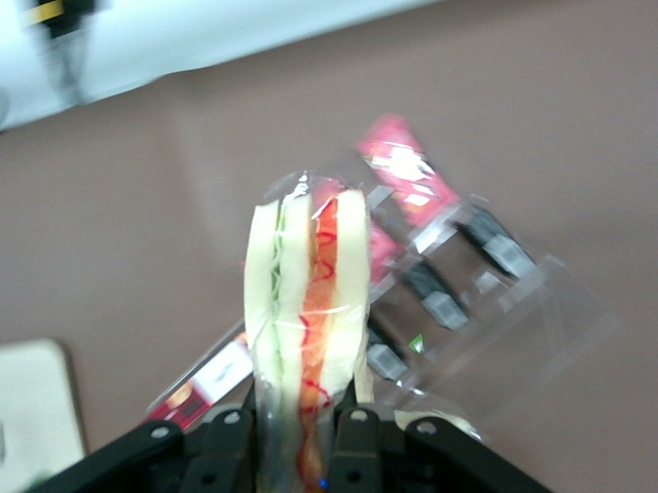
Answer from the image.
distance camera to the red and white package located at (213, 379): 0.45 meters
